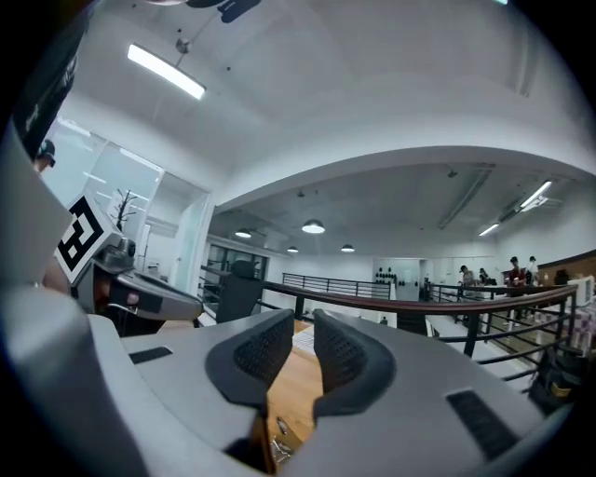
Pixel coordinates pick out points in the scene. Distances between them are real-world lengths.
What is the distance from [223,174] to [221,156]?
19.07 inches

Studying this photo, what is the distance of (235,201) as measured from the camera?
102.53 inches

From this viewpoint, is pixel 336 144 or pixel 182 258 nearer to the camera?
pixel 336 144

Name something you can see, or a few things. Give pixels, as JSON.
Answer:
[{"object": "clip", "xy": [281, 448]}]

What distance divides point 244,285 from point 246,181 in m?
1.948

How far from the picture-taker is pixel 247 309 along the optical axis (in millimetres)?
1185

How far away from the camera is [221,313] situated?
1264 millimetres

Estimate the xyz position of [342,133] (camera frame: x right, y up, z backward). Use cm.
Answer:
(51.9, 136.9, -150.2)

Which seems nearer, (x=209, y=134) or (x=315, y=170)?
(x=315, y=170)

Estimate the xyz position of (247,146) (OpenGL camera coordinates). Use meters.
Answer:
(-1.312, 2.320, -2.956)

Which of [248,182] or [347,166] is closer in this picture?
[347,166]

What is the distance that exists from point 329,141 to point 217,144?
295.4cm

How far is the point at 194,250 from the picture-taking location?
2481mm

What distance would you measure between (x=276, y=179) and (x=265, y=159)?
0.719 metres

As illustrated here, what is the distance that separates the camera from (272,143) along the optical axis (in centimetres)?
232.3

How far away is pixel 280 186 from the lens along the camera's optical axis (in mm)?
1996

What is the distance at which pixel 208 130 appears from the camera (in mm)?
2520

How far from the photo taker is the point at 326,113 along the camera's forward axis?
5.881 feet
